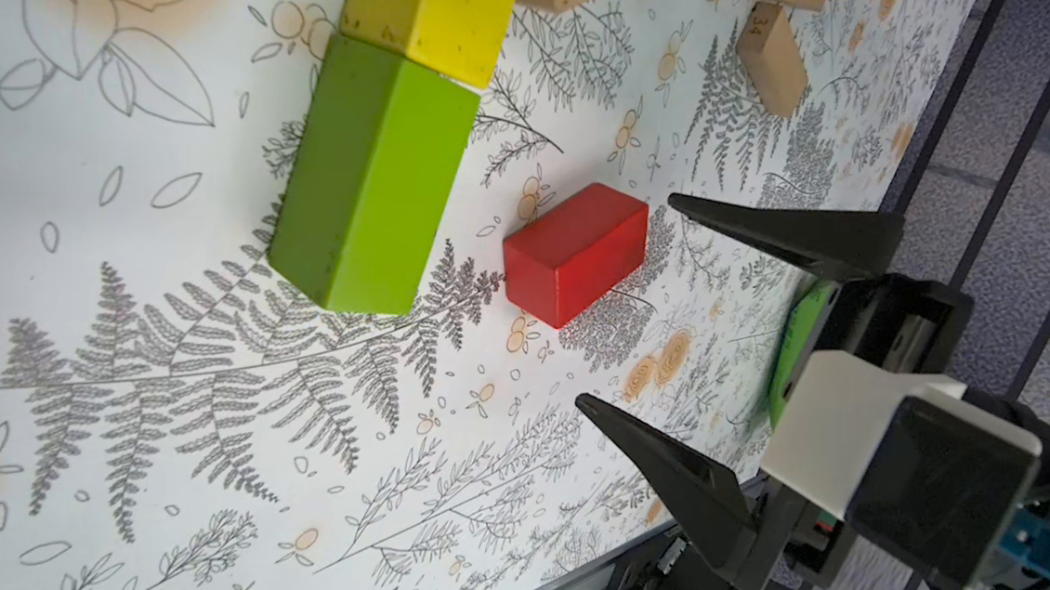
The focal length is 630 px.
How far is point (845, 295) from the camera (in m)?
0.223
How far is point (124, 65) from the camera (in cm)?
13.1
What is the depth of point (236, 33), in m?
0.145
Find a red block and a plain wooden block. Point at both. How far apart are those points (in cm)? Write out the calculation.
Red block: at (572, 255), depth ≈ 23.3 cm
Plain wooden block: at (770, 59), depth ≈ 32.2 cm
Gap across the image ≈ 14.7 cm
Depth gap = 32.2 − 23.3 = 8.9 cm
Straight-line distance = √(gap across the image² + depth gap²) = √(14.7² + 8.9²) = 17.2 cm
